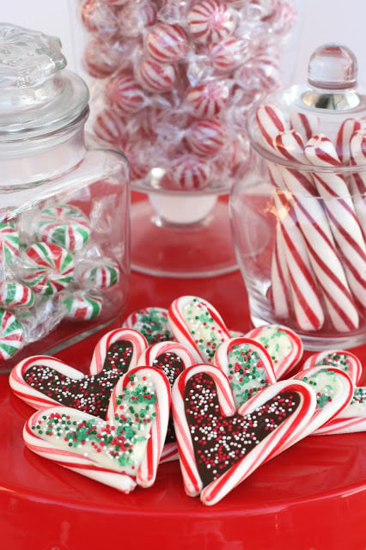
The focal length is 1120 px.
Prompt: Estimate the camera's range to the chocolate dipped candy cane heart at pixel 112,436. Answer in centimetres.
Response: 47.4

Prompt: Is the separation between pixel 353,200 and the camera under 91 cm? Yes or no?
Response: yes

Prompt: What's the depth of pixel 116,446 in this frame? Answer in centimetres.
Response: 47.0

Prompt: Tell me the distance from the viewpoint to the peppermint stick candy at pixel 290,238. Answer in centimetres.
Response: 53.9

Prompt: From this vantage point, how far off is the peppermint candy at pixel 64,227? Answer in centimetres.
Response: 53.1

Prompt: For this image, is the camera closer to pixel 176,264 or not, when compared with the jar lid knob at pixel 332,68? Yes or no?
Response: no

